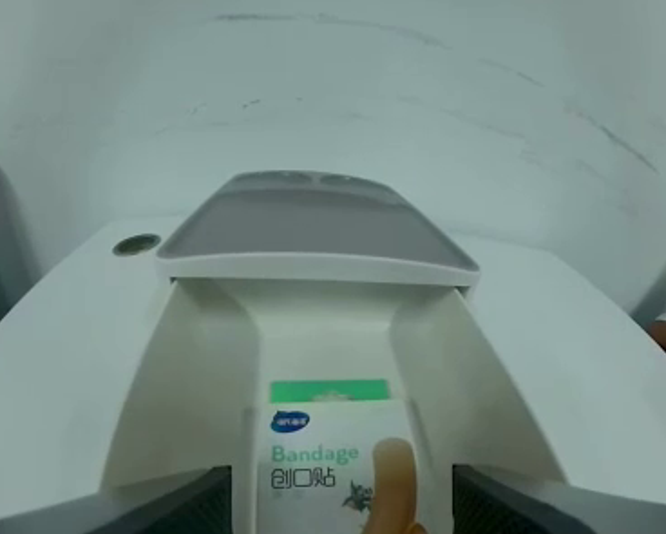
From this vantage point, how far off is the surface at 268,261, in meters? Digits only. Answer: 0.145
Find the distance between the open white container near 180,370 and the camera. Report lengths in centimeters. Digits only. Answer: 12.8
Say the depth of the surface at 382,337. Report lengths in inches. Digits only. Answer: 8.2
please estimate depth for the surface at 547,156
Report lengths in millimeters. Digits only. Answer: 455
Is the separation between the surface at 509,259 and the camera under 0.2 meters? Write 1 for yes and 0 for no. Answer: 0
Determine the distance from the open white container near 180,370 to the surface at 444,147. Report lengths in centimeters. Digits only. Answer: 49.1
